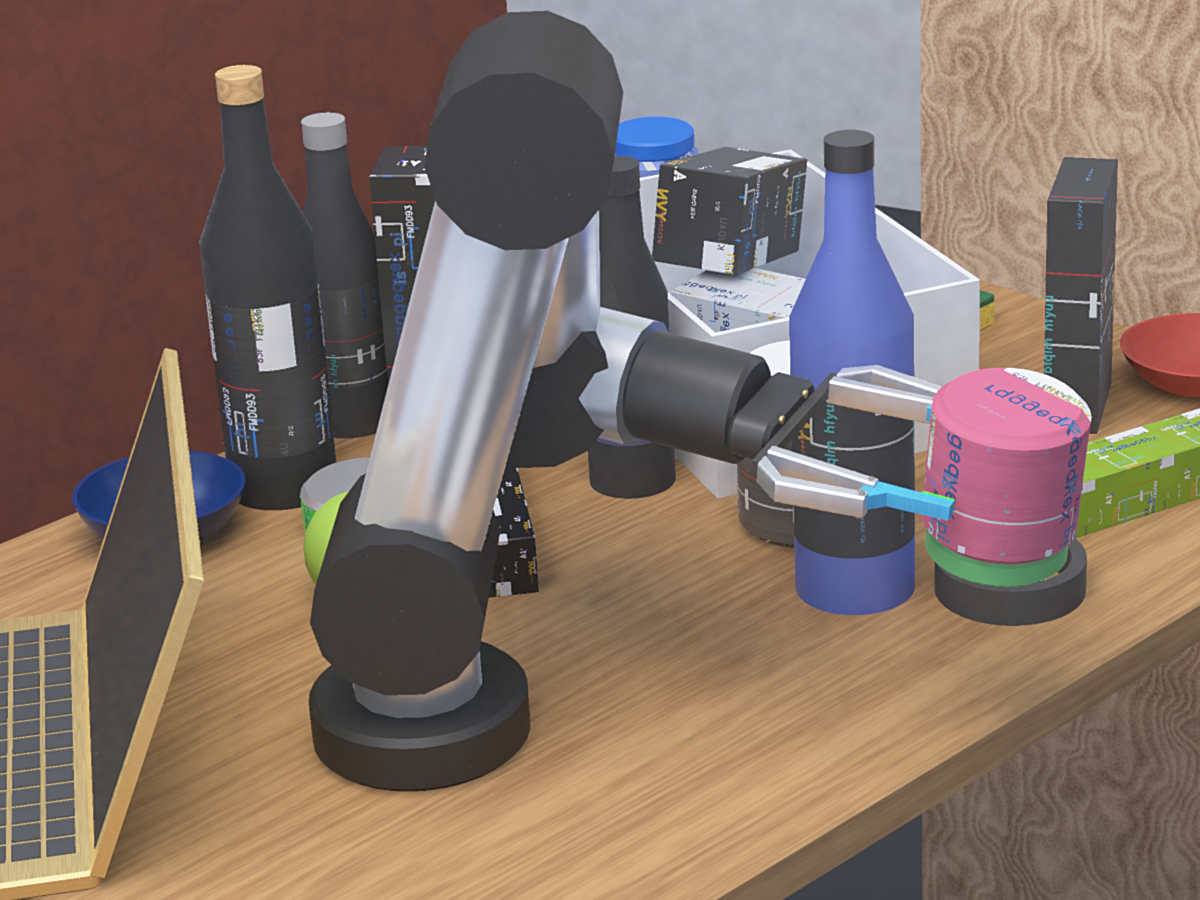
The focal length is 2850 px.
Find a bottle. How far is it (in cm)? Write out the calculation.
Pixel: (264, 310)
Opposite edges: (238, 65), (284, 509)
Apparent size = √((284 − 238)² + (509 − 65)²) = 446 px
Physical size ≈ 30.6 cm
Depth = focal length × physical size / apparent size = 2850 × 30.6 / 446 = 195.5 cm
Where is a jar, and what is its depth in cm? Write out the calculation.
Pixel: (1005, 475)
Opposite edges: (989, 585), (1016, 369)
Apparent size = √((1016 − 989)² + (585 − 369)²) = 218 px
Physical size ≈ 12.1 cm
Depth = focal length × physical size / apparent size = 2850 × 12.1 / 218 = 158.2 cm
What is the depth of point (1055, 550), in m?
1.561
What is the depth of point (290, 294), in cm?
189.1
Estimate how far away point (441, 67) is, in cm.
255.9
